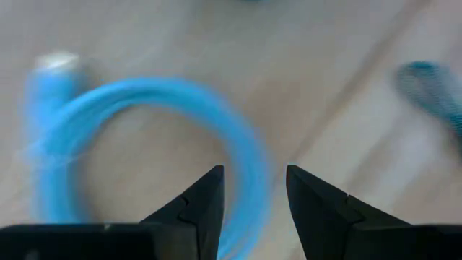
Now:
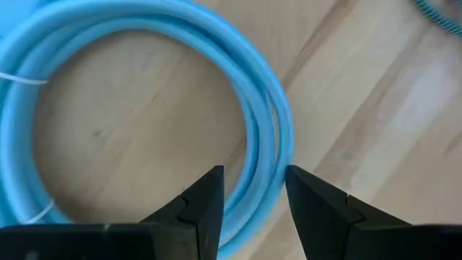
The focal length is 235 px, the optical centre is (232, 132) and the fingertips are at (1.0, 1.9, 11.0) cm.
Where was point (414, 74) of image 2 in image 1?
[401, 142]
